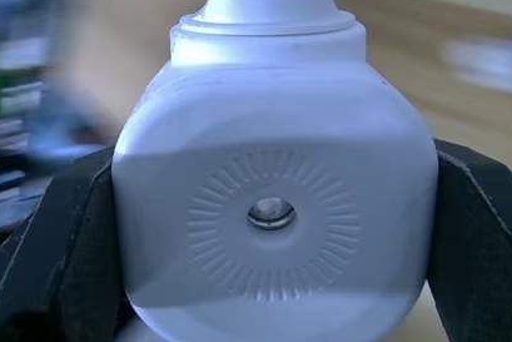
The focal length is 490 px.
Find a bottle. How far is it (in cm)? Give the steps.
Pixel: (273, 168)
Edges: (134, 109), (414, 109)
Size in the image = 414 - 134 = 280 px
True size ~ 4.7 cm
Depth = focal length * true size / size in the image = 490 * 4.7 / 280 = 8.2 cm
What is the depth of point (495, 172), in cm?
7.4
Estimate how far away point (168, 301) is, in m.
0.087
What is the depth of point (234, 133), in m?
0.076
